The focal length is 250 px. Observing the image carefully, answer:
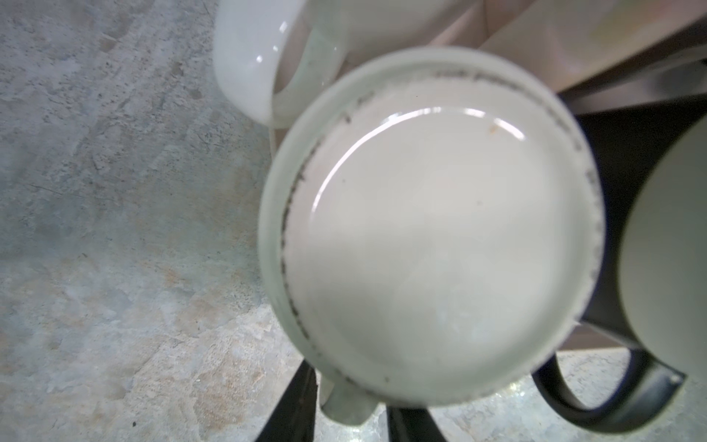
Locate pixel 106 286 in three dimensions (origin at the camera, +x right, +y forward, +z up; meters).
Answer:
(-0.143, 0.146, -0.033)

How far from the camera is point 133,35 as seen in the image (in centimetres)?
12.3

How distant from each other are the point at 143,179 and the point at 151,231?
2.7 centimetres

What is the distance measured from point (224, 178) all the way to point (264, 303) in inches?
2.79

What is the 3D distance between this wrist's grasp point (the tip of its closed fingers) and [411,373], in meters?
0.037

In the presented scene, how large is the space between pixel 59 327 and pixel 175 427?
9.2 centimetres

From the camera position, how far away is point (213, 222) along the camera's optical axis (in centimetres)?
14.0

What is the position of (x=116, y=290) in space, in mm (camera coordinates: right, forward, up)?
(-138, 146, -35)

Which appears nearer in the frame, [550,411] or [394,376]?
[394,376]

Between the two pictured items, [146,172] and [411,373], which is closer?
[411,373]

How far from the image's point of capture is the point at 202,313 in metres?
0.149

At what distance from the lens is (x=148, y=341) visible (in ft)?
0.499

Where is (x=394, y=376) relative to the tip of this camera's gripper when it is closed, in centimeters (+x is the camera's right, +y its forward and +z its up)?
(1.2, -3.0, 1.4)

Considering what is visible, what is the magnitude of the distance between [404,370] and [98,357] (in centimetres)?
19.7

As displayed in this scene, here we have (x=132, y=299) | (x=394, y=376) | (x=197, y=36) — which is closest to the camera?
(x=394, y=376)

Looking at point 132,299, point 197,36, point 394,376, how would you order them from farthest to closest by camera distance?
point 132,299, point 197,36, point 394,376

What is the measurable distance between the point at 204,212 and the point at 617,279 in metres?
0.169

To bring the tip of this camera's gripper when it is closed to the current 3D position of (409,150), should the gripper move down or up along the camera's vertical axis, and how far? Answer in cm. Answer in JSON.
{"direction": "up", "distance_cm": 6.6}

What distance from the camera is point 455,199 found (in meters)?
0.056

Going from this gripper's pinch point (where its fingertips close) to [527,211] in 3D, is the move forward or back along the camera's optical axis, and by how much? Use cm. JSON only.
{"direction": "back", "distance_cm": 3.9}

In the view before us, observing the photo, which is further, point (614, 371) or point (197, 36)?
point (614, 371)

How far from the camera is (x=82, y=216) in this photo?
0.456 feet

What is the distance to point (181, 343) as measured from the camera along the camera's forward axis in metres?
0.152

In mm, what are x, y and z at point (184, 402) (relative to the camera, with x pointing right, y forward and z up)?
(-106, 159, -107)

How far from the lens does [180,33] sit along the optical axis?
0.123 metres

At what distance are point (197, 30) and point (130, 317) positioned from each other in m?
0.156

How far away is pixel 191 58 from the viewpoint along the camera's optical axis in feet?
0.411
